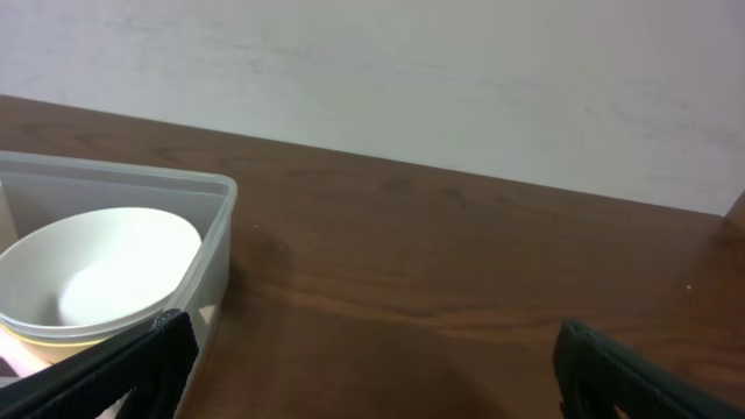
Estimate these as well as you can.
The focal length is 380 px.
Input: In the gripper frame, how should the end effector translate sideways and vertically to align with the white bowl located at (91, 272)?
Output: 7.5 inches left and 3.0 inches down.
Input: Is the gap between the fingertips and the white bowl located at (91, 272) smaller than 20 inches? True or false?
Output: True.
